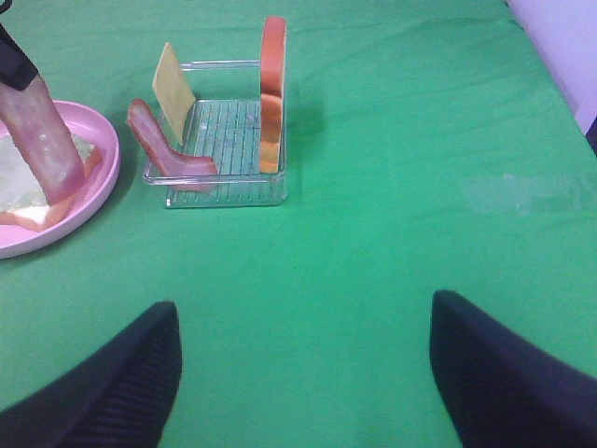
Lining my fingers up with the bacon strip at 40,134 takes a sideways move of 22 cm to the left.
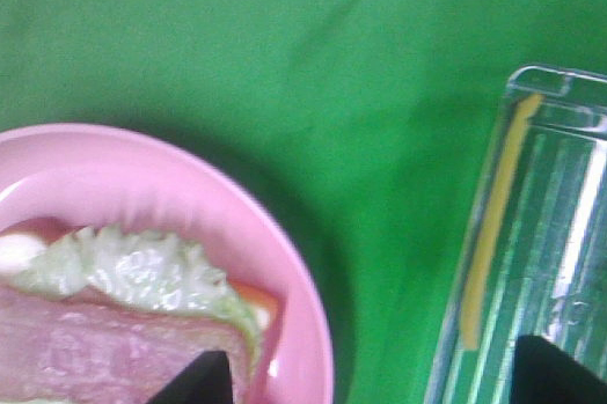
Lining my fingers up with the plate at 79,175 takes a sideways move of 12 cm to the left.
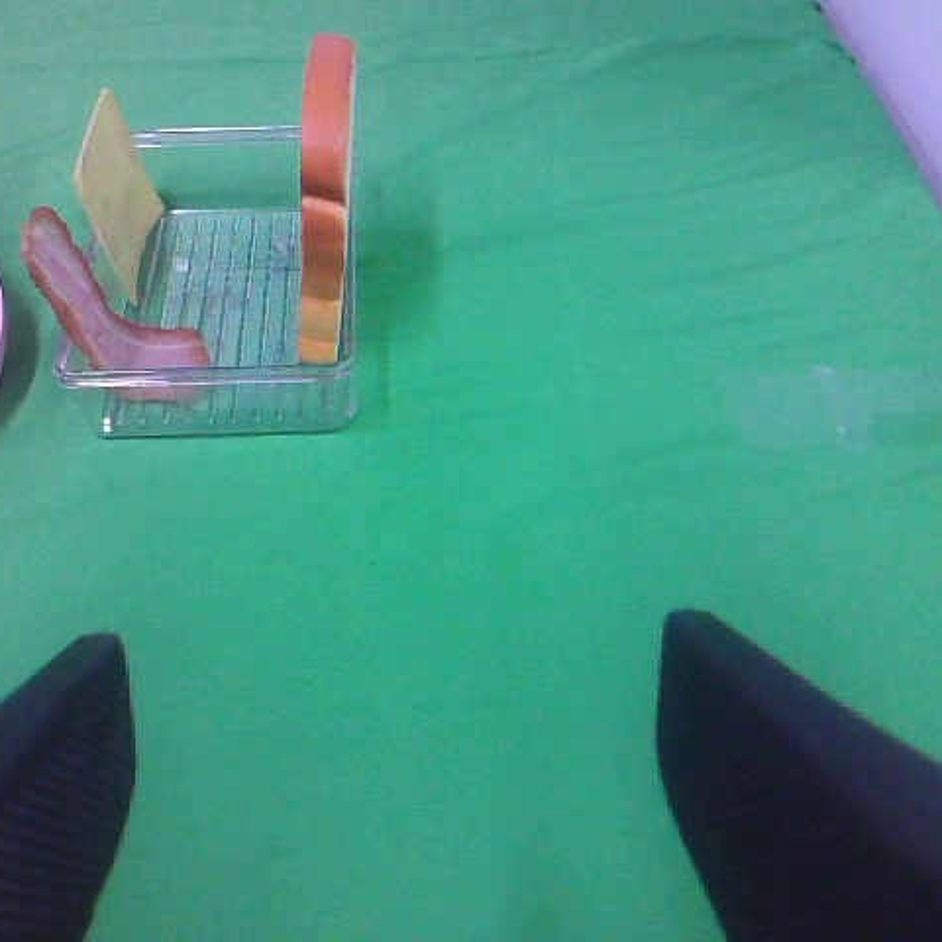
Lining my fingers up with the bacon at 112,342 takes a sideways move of 12 cm to the left.
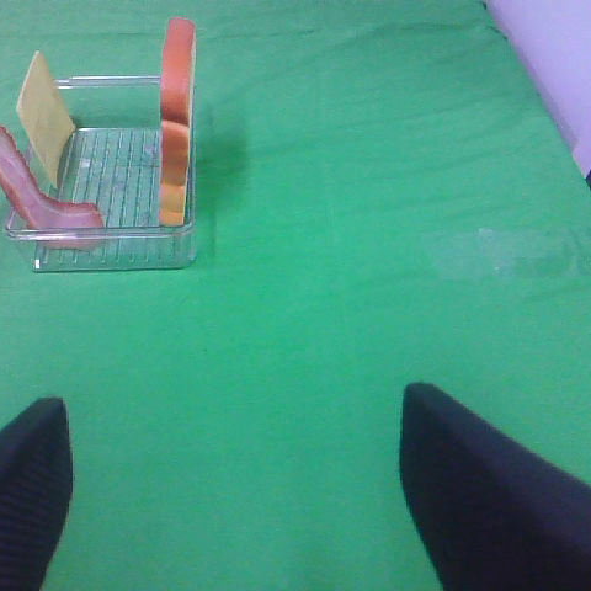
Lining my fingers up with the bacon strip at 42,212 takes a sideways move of 13 cm to the left.
